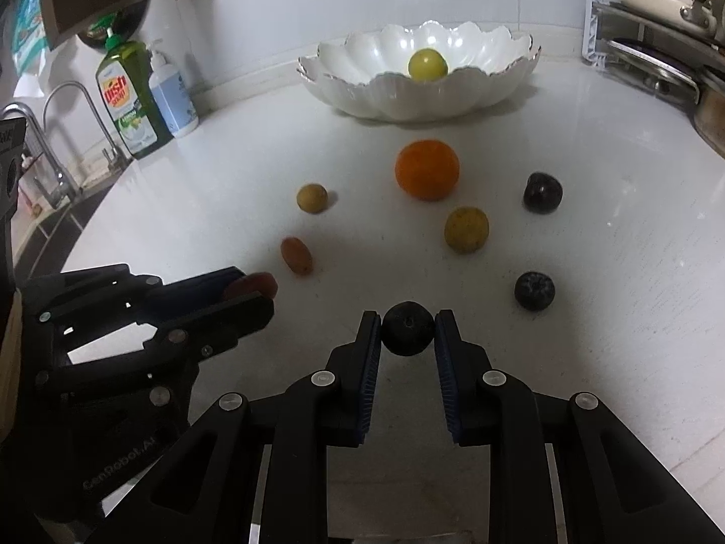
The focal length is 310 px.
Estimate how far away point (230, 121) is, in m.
0.409
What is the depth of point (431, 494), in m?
0.098
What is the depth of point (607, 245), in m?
0.175
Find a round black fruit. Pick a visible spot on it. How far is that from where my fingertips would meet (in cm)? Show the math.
Where the fingertips would meet: pixel (409, 321), depth: about 12.9 cm
Round black fruit: pixel (406, 329), depth: about 11.5 cm
Ahead = object depth - fingertip depth = 11.5 - 12.9 = -1.4 cm
Right of the fingertips: about -0.1 cm
Down from the fingertips: about -0.1 cm
Distance = sqrt(ahead^2 + right^2 + down^2) = sqrt((-1.4)^2 + (-0.1)^2 + (-0.1)^2) = 1.4 cm
